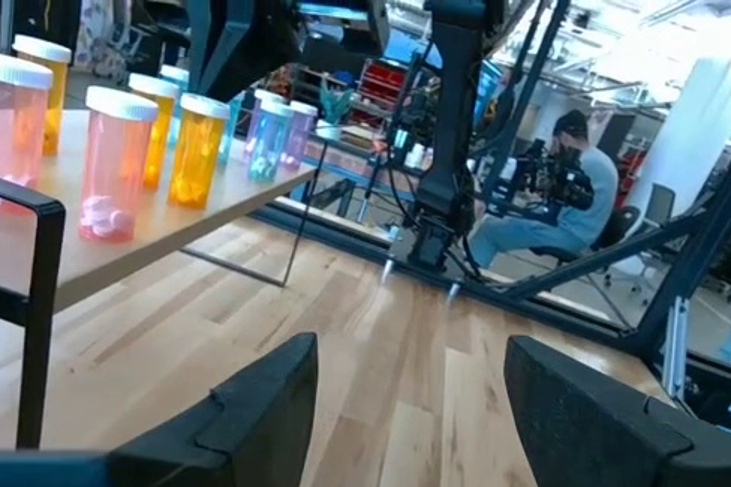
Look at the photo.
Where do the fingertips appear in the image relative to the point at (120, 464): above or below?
In the image, the fingertips are above the point at (120, 464).

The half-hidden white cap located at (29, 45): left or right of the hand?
That's left.

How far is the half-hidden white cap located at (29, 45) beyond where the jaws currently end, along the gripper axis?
The half-hidden white cap located at (29, 45): 20.2 centimetres.

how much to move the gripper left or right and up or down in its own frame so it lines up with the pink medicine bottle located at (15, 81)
The alignment correction needed for the pink medicine bottle located at (15, 81) in the gripper's own frame is 15.2 centimetres to the left and 6.2 centimetres up.

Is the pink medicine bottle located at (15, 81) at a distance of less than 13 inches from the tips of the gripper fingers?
yes

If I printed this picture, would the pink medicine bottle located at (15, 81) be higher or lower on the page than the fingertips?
The pink medicine bottle located at (15, 81) is higher in the picture.

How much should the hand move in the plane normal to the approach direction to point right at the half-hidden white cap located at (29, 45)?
Move the gripper 20.8 centimetres to the left and 8.4 centimetres up.

